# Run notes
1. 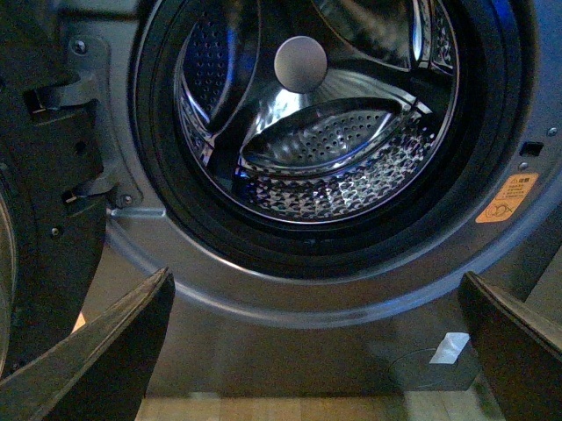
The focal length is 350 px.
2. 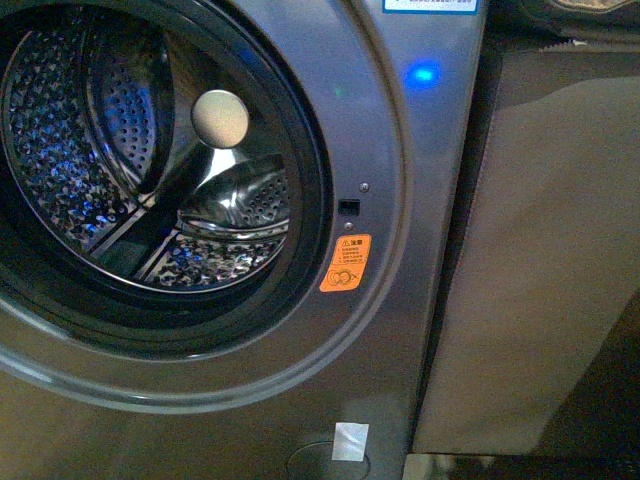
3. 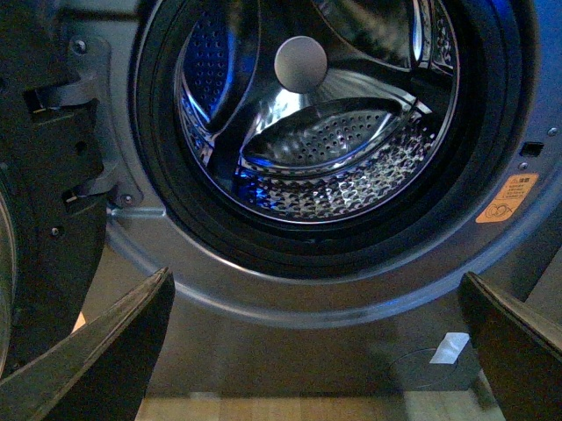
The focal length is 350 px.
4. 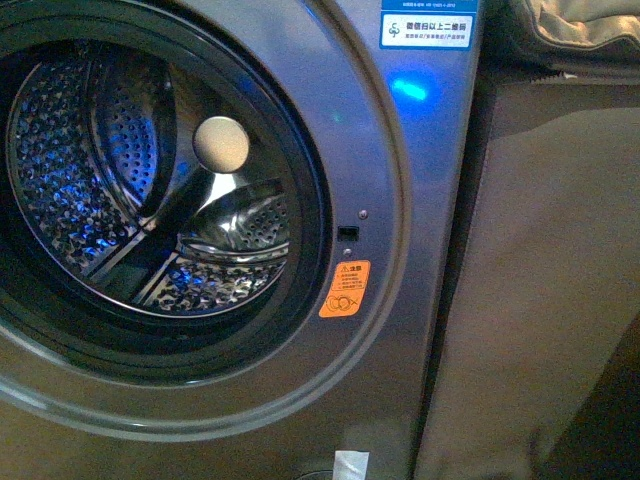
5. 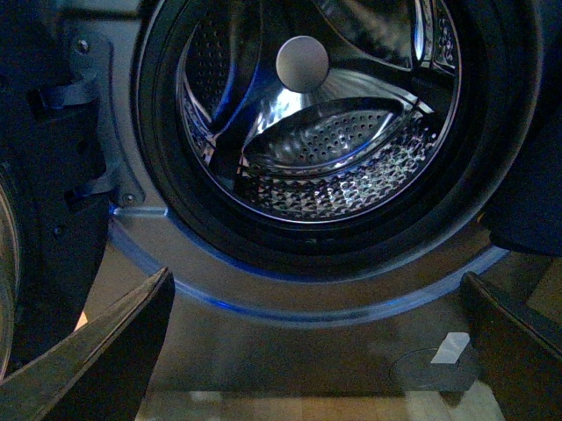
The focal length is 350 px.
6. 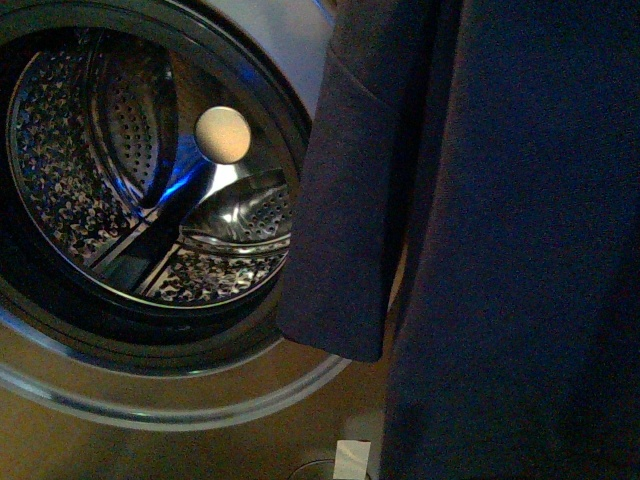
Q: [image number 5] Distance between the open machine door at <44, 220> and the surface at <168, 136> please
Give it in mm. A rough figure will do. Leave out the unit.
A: 133
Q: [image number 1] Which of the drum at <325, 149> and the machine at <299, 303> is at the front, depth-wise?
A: machine
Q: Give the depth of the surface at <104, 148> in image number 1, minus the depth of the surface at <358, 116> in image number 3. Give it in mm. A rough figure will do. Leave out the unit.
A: -449
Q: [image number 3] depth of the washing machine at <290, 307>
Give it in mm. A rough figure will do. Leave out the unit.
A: 462
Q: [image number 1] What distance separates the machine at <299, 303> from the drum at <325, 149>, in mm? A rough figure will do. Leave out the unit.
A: 429
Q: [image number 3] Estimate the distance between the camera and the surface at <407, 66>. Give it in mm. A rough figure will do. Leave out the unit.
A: 725
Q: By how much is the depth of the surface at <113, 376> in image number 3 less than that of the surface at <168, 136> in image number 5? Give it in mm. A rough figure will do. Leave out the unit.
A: 276
